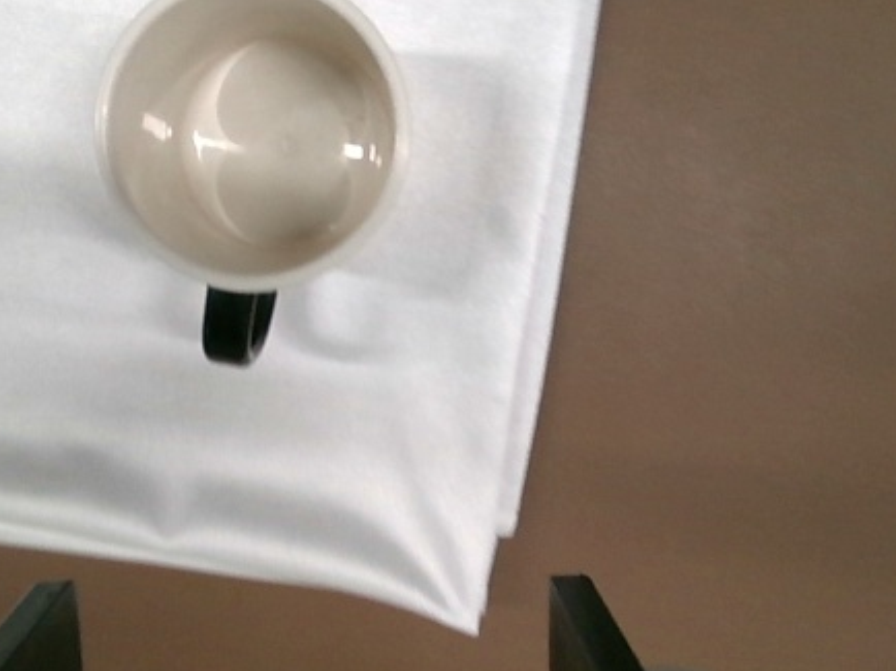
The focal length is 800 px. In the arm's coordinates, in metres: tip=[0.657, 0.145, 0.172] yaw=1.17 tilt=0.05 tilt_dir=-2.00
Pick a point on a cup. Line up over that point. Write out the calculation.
Cup: at (250, 100)
Going straight down, the gripper lands at: (357, 398)
Offset right in the image ≈ -0.042 m
Offset up in the image ≈ 0.120 m
Image right, in the arm's axes = (cos(yaw), sin(yaw)) = (cos(1.17), sin(1.17)) = (0.390, 0.921)
Image up, in the arm's axes = (-sin(yaw), cos(yaw)) = (-0.921, 0.390)
Move = offset right · image right + offset up · image up = -0.042 · (0.390, 0.921) + 0.120 · (-0.921, 0.390) = (-0.127, 0.008) m
New position = tip + move = (0.657, 0.145) + (-0.127, 0.008) = (0.530, 0.153) m
Distance to move = √((-0.127)² + 0.008²) = 0.127 m
Already lined up (within 0.02 m)? 0.127 ≥ 0.02, so no
